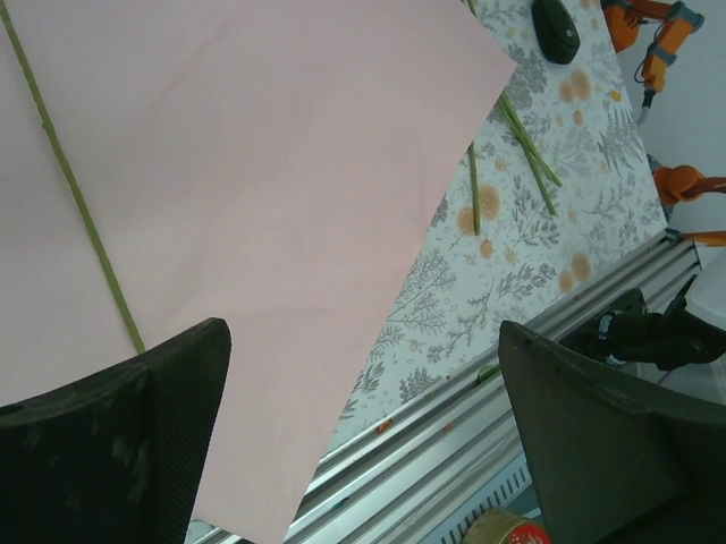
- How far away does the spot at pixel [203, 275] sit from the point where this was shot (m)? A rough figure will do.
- Close to 0.34 metres.
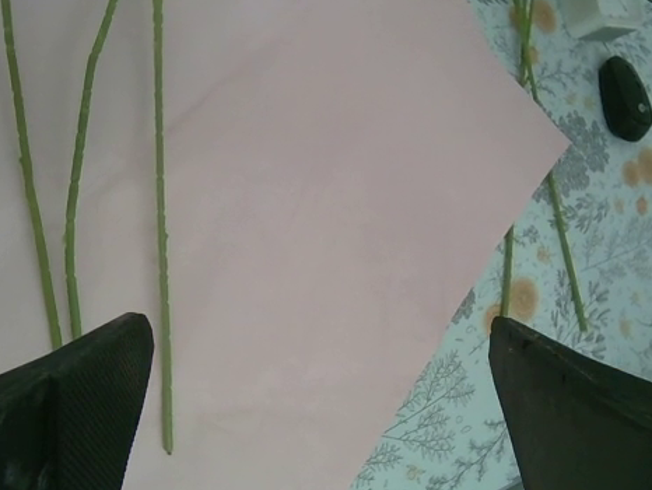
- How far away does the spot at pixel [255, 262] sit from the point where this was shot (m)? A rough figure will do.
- Close to 0.37 metres.
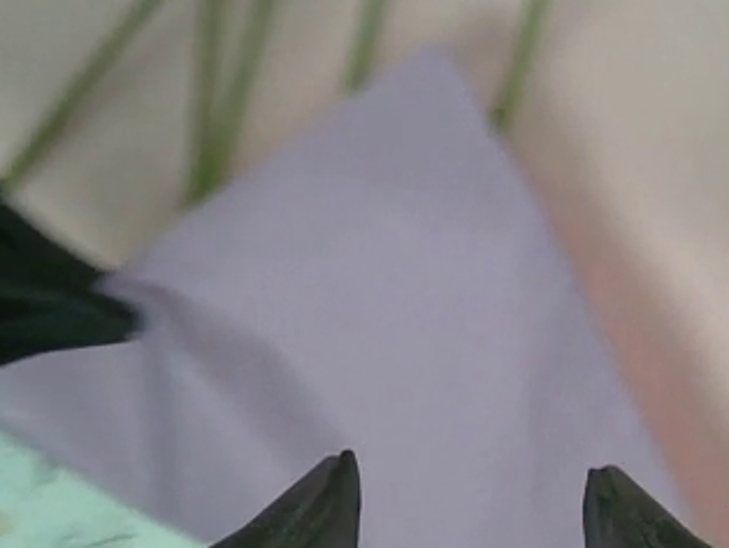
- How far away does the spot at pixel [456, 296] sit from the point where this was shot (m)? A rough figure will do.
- Close to 0.29 metres.
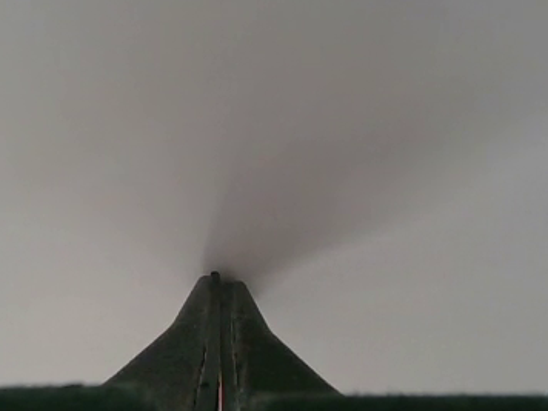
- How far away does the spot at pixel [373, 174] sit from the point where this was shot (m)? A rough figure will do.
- Close to 0.13 metres.
